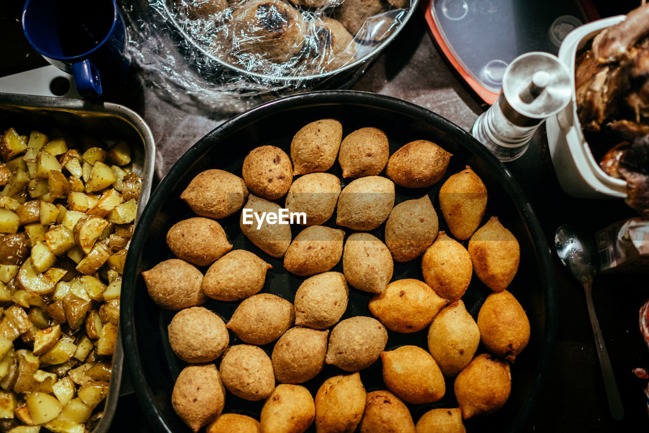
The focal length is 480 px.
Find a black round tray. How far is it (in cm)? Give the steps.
Pixel: (280, 282)
Opposite edges: (130, 253), (549, 250)
Span in pixels = √((549 - 130)² + (253 - 250)²) = 419 px
Actual span ≈ 38.8 cm
Distance = focal length · actual span / span in pixels = 480 · 38.8 / 419 = 44.4 cm
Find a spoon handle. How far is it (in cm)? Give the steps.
Pixel: (604, 359)
Opposite edges: (586, 281), (618, 419)
Span in pixels = √((618 - 586)² + (419 - 281)²) = 142 px
Actual span ≈ 13.9 cm
Distance = focal length · actual span / span in pixels = 480 · 13.9 / 142 = 47.0 cm
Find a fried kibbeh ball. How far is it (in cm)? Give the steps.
Pixel: (406, 305)
Opposite edges: (369, 309), (446, 301)
Span in pixels = √((446 - 369)² + (309 - 301)²) = 77 px
Actual span ≈ 7.1 cm
Distance = focal length · actual span / span in pixels = 480 · 7.1 / 77 = 44.3 cm
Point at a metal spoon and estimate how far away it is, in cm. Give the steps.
Pixel: (585, 273)
Opposite edges: (566, 224), (618, 419)
Span in pixels = √((618 - 566)² + (419 - 224)²) = 202 px
Actual span ≈ 20.3 cm
Distance = focal length · actual span / span in pixels = 480 · 20.3 / 202 = 48.2 cm
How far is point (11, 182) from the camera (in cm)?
50.0
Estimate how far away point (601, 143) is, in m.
0.437
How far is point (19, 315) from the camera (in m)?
0.471
